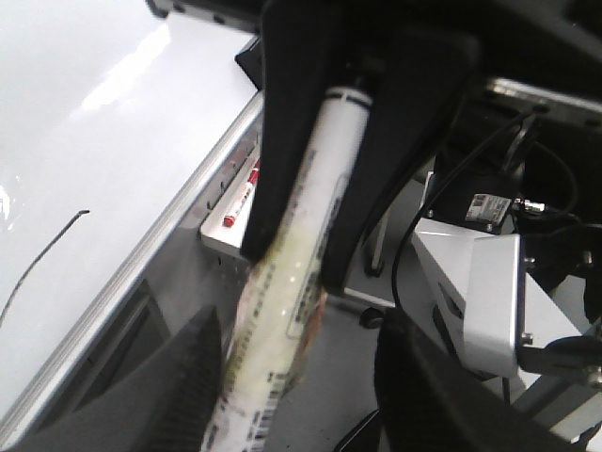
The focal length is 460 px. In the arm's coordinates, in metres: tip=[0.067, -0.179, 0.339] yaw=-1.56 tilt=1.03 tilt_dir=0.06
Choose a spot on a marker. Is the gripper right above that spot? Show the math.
Marker: at (292, 282)
Where the gripper would land: (299, 339)
Error right in the picture ≈ -0.001 m
Error up in the picture ≈ 0.006 m
Picture right, in the arm's axes = (cos(yaw), sin(yaw)) = (cos(-1.56), sin(-1.56)) = (0.011, -1.000)
Picture up, in the arm's axes = (-sin(yaw), cos(yaw)) = (1.000, 0.011)
Move = error right × picture right + error up × picture up = -0.001 × (0.011, -1.000) + 0.006 × (1.000, 0.011) = (0.006, 0.001) m
New position = tip + move = (0.067, -0.179) + (0.006, 0.001) = (0.073, -0.178) m
Distance to move = √(0.006² + 0.001²) = 0.006 m
Lined up (within 0.02 m)? 0.006 < 0.02, so yes
